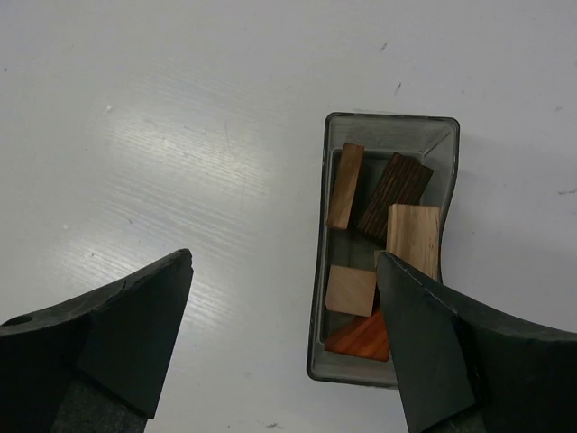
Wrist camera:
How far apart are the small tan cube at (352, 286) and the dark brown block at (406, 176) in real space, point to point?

8.2 cm

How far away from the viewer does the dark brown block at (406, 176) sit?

23.8 cm

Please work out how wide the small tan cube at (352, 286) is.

3.1 cm

